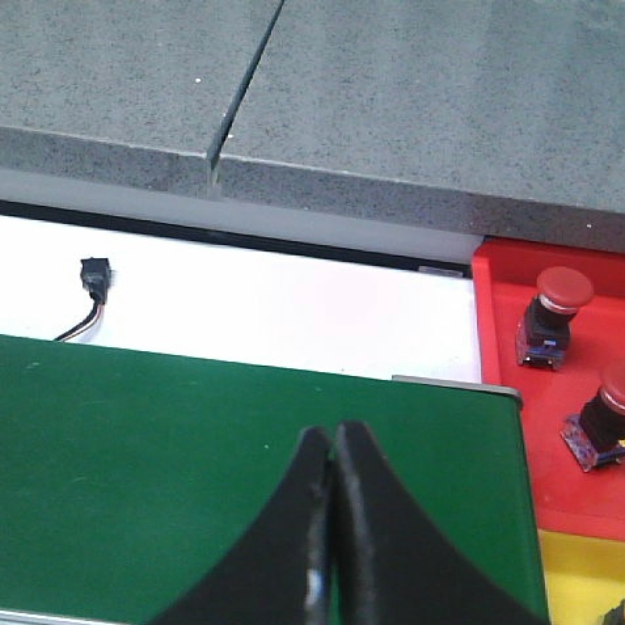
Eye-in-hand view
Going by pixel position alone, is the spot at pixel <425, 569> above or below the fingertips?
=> below
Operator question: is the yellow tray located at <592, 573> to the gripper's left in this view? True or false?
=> false
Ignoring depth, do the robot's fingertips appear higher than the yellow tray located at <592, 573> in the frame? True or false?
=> true
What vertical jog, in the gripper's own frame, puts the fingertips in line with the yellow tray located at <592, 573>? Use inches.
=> 8.2 in down
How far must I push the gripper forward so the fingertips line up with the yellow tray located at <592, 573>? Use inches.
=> 7.9 in
